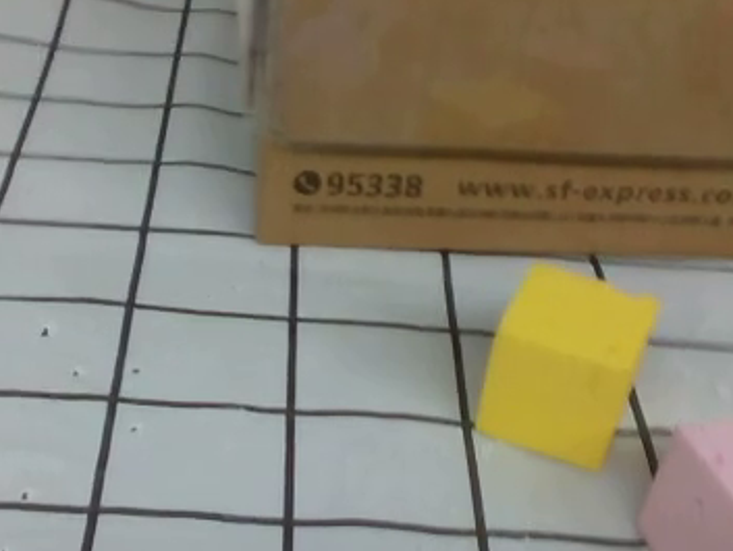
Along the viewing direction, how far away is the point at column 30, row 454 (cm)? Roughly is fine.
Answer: 32
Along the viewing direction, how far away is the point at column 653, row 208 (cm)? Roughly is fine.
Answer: 41
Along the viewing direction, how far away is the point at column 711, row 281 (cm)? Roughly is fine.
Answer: 42
